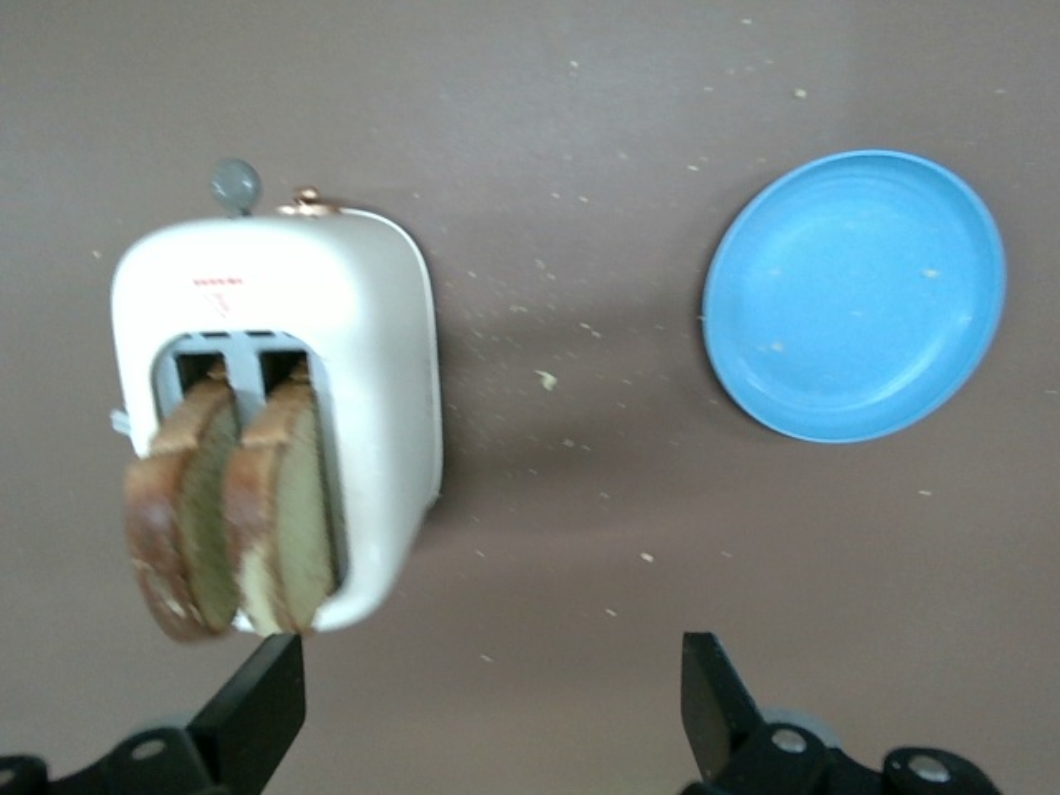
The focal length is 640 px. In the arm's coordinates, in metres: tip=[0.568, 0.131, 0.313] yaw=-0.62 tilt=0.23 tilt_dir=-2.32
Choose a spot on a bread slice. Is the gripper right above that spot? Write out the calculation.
Bread slice: pixel (174, 520)
Spot straight below the gripper: (533, 352)
Gap right in the image ≈ -0.139 m
Gap up in the image ≈ -0.012 m
Image right, in the arm's axes = (cos(yaw), sin(yaw)) = (cos(-0.62), sin(-0.62)) = (0.814, -0.581)
Image up, in the arm's axes = (-sin(yaw), cos(yaw)) = (0.581, 0.814)
Move = gap right × image right + gap up × image up = -0.139 × (0.814, -0.581) + (-0.012) × (0.581, 0.814) = (-0.120, 0.071) m
New position = tip + move = (0.568, 0.131) + (-0.120, 0.071) = (0.448, 0.202) m
Length of the move = √((-0.120)² + 0.071²) = 0.139 m
Lined up (within 0.02 m)? 0.139 ≥ 0.02, so no
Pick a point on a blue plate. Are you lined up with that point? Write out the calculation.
Blue plate: pixel (855, 293)
Spot straight below the gripper: (533, 352)
Gap right in the image ≈ 0.227 m
Gap up in the image ≈ 0.040 m
Image right, in the arm's axes = (cos(yaw), sin(yaw)) = (cos(-0.62), sin(-0.62)) = (0.814, -0.581)
Image up, in the arm's axes = (-sin(yaw), cos(yaw)) = (0.581, 0.814)
Move = gap right × image right + gap up × image up = 0.227 × (0.814, -0.581) + 0.040 × (0.581, 0.814) = (0.208, -0.099) m
New position = tip + move = (0.568, 0.131) + (0.208, -0.099) = (0.776, 0.032) m
Length of the move = √(0.208² + (-0.099)²) = 0.230 m
Lined up (within 0.02 m)? 0.230 ≥ 0.02, so no
